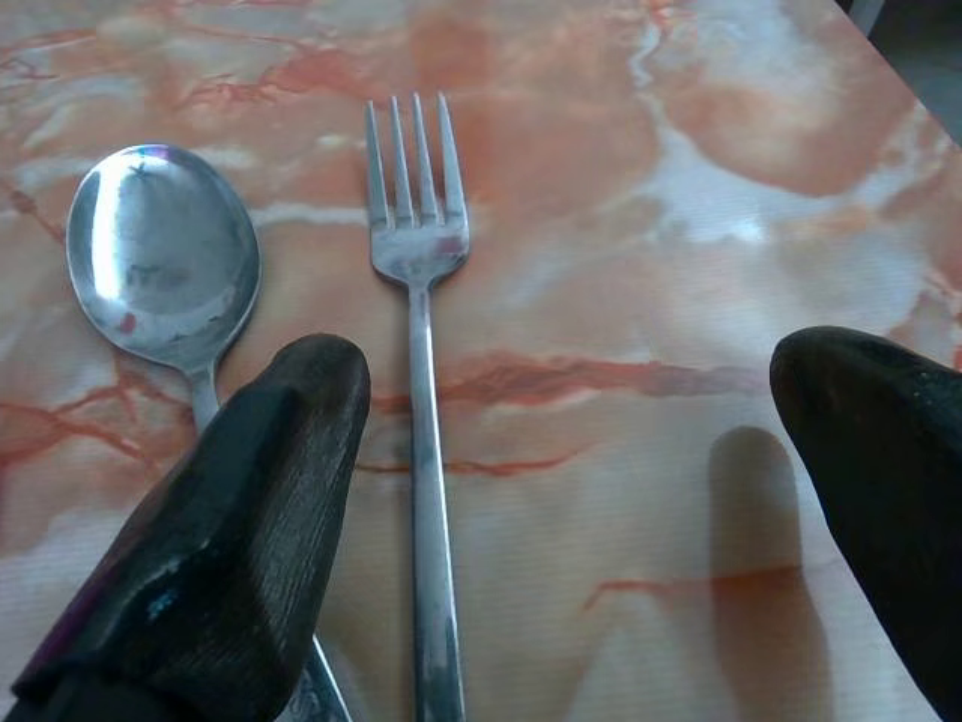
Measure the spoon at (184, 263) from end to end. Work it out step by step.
Real size ≈ 4.3 cm
Endpoints: (109, 337), (243, 205)
Apparent size = √((243 - 109)² + (337 - 205)²) = 188 px
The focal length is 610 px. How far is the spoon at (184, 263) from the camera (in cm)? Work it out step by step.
Distance from the camera = focal length × real size / apparent size = 610 × 4.3 / 188 = 14.0 cm
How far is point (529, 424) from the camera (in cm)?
11.5
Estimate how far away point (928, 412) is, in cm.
6.7
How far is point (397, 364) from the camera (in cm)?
12.4
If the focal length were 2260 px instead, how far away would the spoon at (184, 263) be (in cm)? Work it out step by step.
Distance from the camera = focal length × real size / apparent size = 2260 × 4.3 / 188 = 51.7 cm
